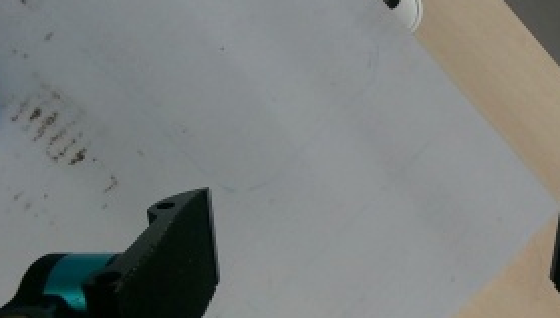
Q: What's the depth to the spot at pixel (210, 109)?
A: 369mm
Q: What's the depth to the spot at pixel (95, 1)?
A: 373mm
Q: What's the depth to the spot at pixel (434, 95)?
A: 365mm
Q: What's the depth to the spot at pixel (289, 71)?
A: 368mm
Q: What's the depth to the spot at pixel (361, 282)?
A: 363mm
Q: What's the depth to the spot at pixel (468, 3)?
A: 388mm
